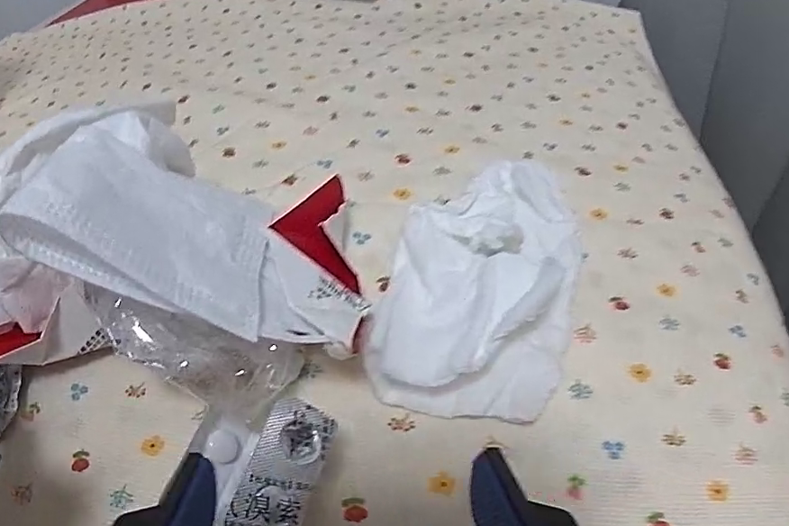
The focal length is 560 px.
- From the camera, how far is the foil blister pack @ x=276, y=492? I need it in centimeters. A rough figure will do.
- Its depth is about 13 centimeters.
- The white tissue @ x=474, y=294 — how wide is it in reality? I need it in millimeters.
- 67 millimeters
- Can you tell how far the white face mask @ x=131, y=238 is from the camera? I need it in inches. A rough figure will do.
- It's about 5 inches away.
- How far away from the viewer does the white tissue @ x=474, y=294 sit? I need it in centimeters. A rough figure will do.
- Somewhere near 17 centimeters.
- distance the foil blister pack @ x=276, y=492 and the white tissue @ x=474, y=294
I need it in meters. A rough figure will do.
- Just about 0.09 meters.
